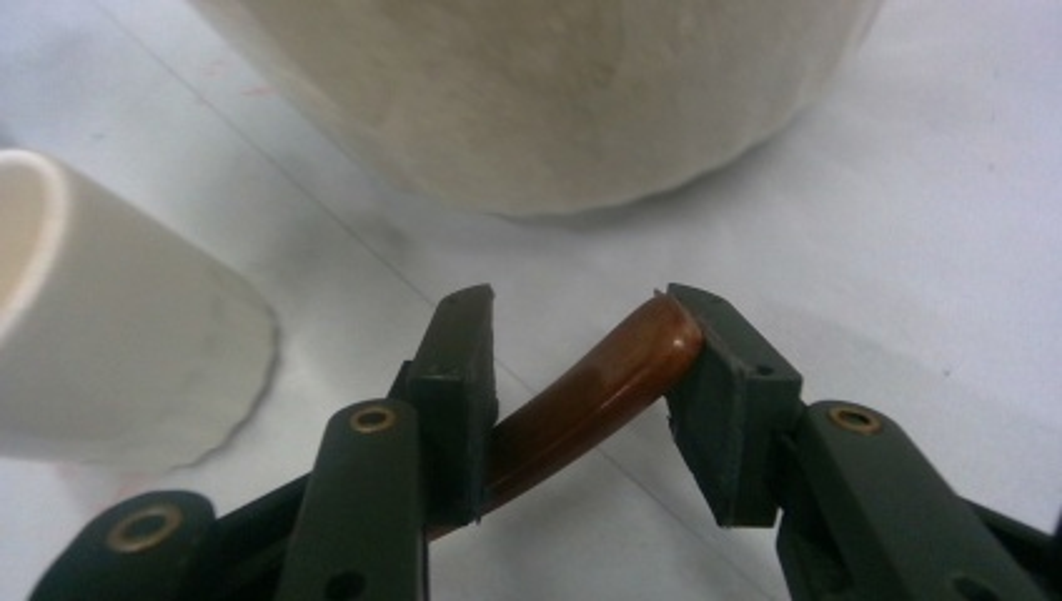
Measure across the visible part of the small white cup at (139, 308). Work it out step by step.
Real size ≈ 6.6 cm
Opposite edges: (139, 211), (139, 467)
Size in the image = 467 − 211 = 256 px
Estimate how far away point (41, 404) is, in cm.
10.7
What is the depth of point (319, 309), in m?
0.166
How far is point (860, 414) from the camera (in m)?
0.069
